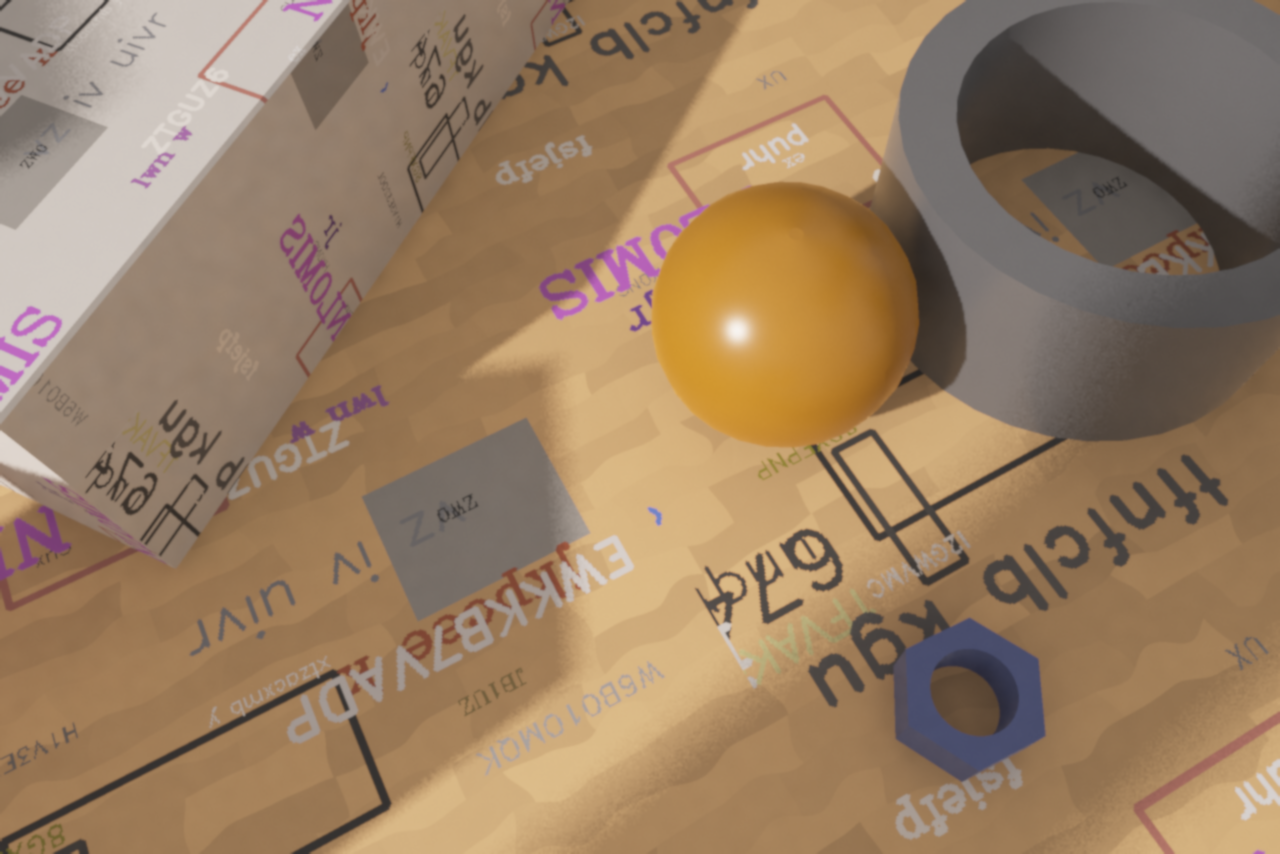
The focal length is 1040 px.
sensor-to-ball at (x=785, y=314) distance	19.6 cm.
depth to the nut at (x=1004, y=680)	20.6 cm.
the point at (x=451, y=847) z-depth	20.3 cm.
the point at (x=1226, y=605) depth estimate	22.0 cm.
